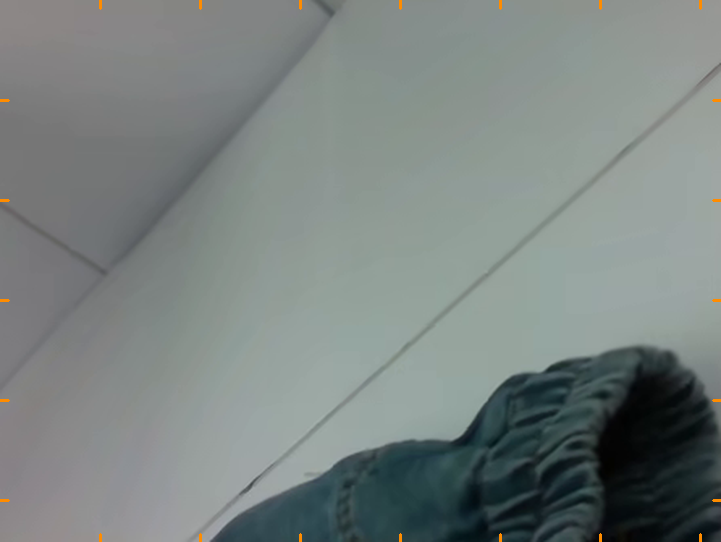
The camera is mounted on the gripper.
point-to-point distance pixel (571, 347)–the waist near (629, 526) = 103 millimeters
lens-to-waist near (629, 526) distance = 263 millimeters
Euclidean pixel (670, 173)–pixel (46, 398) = 773 millimeters
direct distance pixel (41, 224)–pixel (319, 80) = 364 millimeters
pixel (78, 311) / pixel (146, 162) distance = 210 millimeters
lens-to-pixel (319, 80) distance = 864 millimeters
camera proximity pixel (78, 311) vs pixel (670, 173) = Pixel (670, 173)
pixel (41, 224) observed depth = 1040 millimeters
